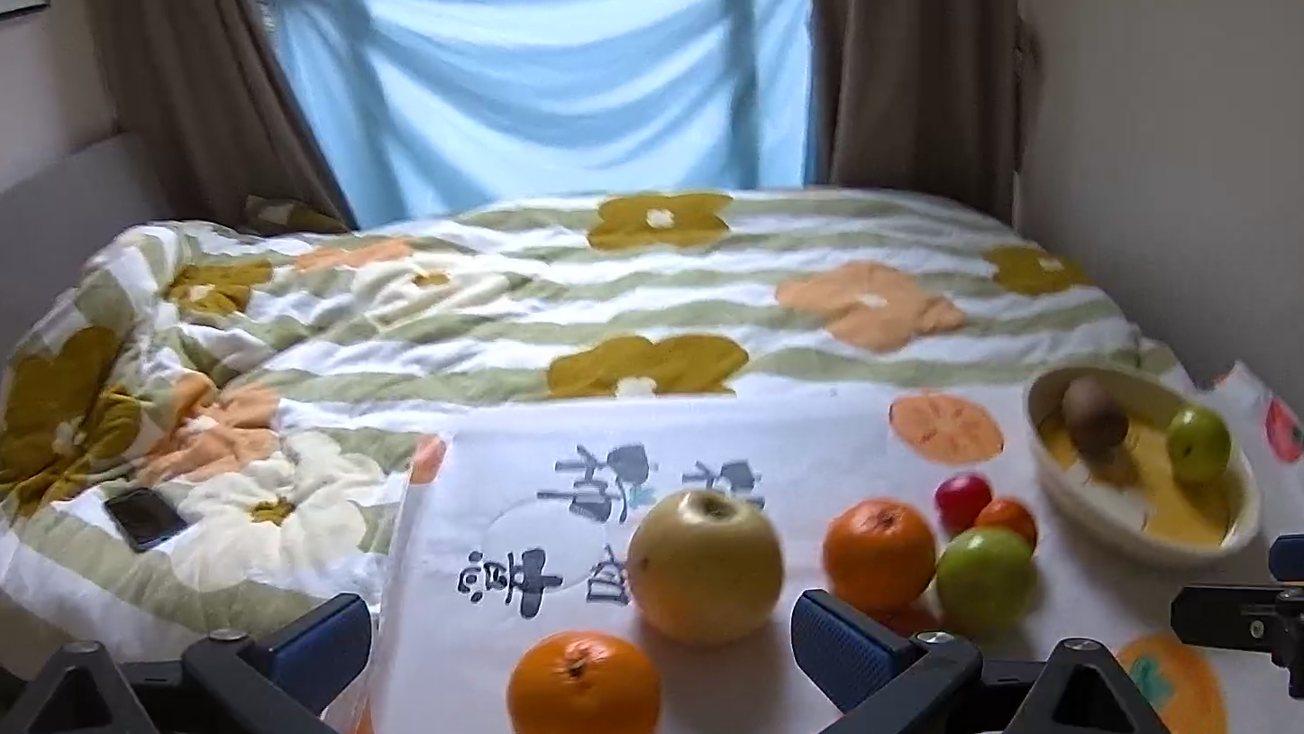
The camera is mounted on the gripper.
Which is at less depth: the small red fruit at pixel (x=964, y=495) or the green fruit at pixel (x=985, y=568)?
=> The green fruit
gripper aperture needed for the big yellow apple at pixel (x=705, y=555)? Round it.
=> Roughly 0.07 metres
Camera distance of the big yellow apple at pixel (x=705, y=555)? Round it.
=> Roughly 0.28 metres
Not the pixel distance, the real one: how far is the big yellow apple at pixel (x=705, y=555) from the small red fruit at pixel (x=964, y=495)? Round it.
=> Roughly 0.17 metres
